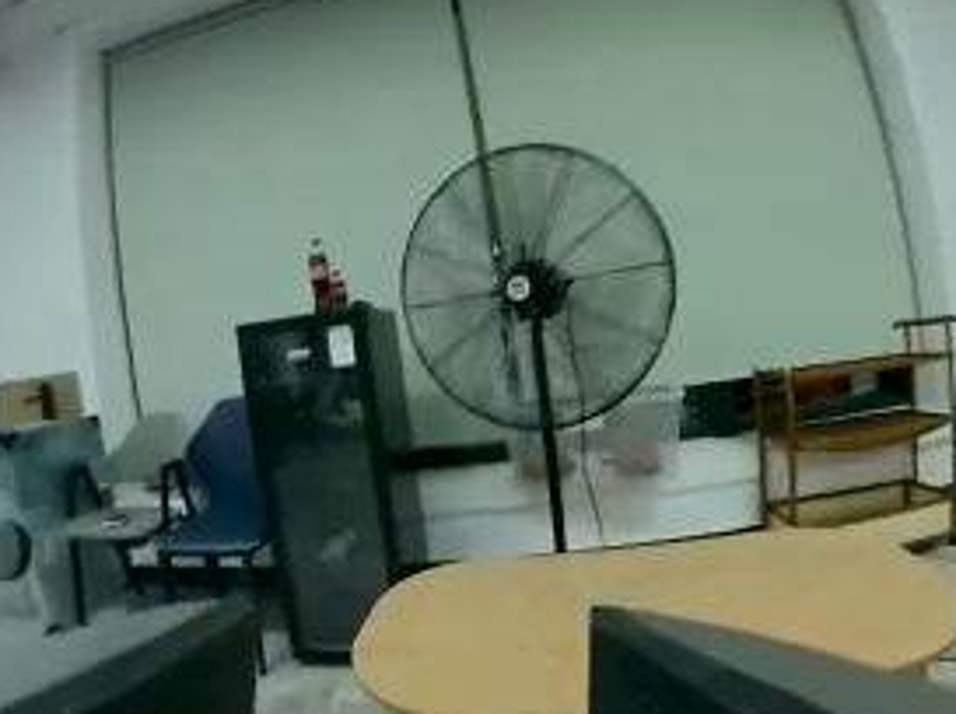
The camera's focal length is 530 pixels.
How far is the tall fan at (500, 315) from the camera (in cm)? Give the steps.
True span ≈ 71.7 cm
Edge pixels: (405, 270), (638, 382)
Span in pixels = √((638 − 405)² + (382 − 270)²) = 259 px
Distance = focal length × true span / span in pixels = 530 × 71.7 / 259 = 146.7 cm
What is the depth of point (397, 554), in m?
1.418
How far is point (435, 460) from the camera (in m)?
2.134
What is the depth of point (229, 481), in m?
1.828
